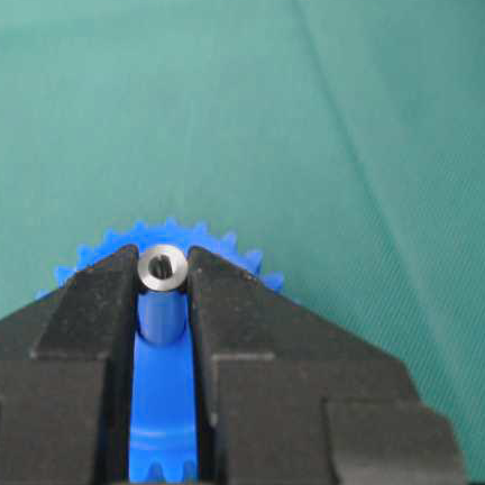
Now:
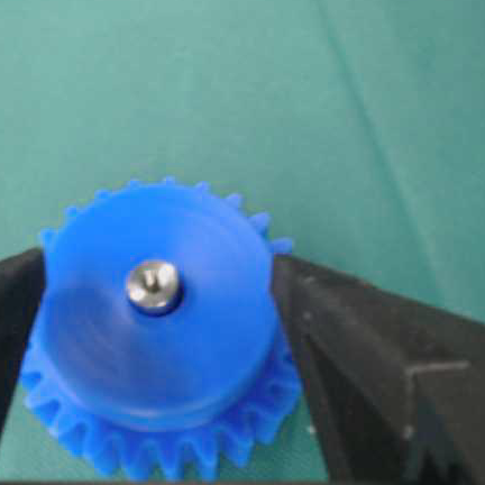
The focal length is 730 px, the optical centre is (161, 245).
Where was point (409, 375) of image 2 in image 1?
on the gripper
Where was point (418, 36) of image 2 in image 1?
[406, 87]
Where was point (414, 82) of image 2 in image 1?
[403, 130]
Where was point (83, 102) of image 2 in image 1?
[95, 149]
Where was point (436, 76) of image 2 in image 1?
[423, 125]
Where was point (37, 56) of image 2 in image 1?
[53, 106]
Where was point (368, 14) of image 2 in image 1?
[360, 66]
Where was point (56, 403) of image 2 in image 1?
hidden
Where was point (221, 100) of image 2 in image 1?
[223, 147]
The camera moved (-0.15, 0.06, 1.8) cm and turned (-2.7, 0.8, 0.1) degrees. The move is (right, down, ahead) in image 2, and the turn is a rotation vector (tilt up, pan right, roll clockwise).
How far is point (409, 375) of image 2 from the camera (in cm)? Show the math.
Match in image 1: it moves with the camera, so can't triangulate
Depth: about 9.7 cm
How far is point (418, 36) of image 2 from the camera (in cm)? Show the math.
Match in image 1: (406, 87)
Lens distortion: small
With the camera's turn undone = (406, 87) rotated by (2.7, -0.8, -0.1) degrees = (397, 51)
Parallax in x = 397 - 418 = -21 px
Pixels from centre = 397 - 161 = 236 px
Depth = (focal length * move right - pixels from centre * move ahead) / parallax = (730 * (-0.15) - 236 * 1.8) / (-21) = (-109.5 - 424.8) / (-21) = -534.3 / (-21) = 25.4 cm
